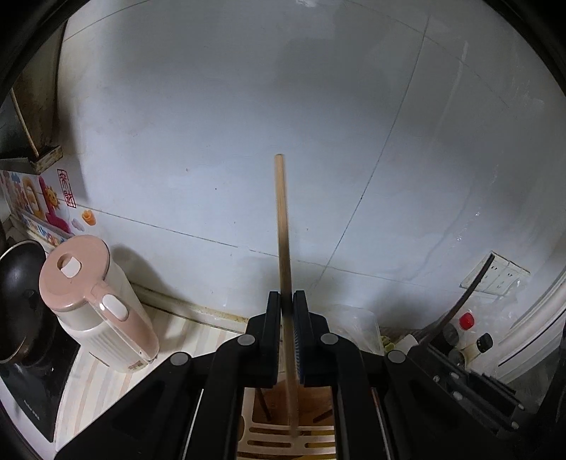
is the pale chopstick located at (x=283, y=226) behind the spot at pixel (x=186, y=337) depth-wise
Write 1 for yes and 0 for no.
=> 0
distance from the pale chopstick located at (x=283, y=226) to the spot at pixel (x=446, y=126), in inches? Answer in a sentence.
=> The distance is about 7.3 in.
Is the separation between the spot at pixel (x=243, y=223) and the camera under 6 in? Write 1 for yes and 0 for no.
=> 0
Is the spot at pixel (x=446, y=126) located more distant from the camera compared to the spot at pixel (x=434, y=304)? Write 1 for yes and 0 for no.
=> 0
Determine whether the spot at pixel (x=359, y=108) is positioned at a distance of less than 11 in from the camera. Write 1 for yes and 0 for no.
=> 1
